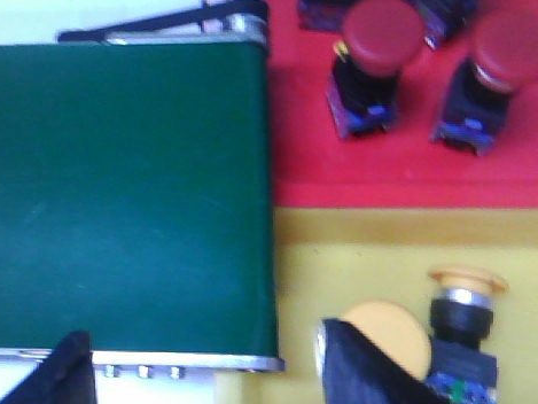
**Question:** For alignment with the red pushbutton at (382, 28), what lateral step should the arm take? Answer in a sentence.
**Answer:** The left/right gap between the gripper fingers and the red pushbutton at (382, 28) measures 3.2 inches right.

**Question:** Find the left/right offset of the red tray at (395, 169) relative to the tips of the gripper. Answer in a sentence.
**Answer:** Compared with the fingertips, the red tray sits off to the side by 4.3 inches right.

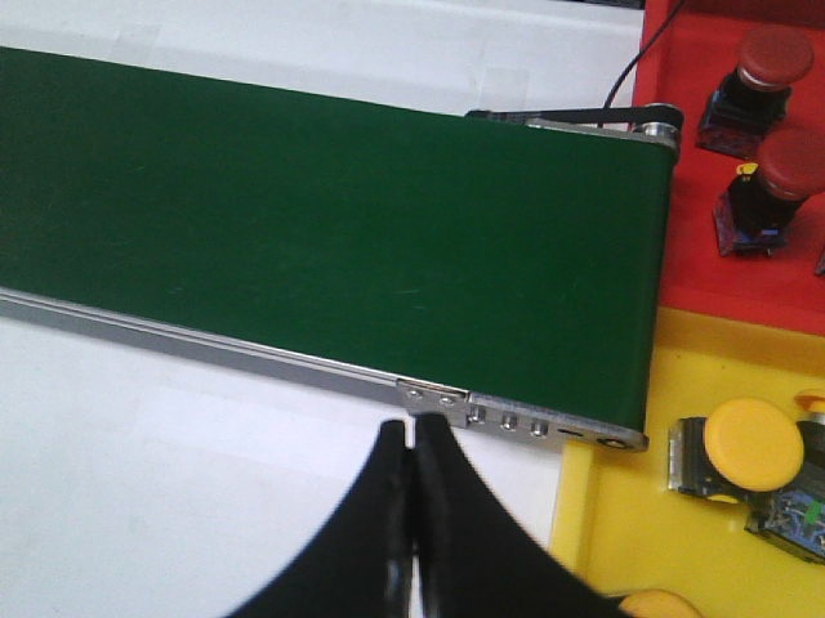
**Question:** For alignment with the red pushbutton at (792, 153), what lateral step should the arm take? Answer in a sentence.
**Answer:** The left/right gap between the gripper fingers and the red pushbutton at (792, 153) measures 7.1 inches right.

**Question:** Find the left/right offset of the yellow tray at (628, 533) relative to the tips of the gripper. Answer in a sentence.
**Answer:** Compared with the fingertips, the yellow tray sits off to the side by 4.2 inches right.

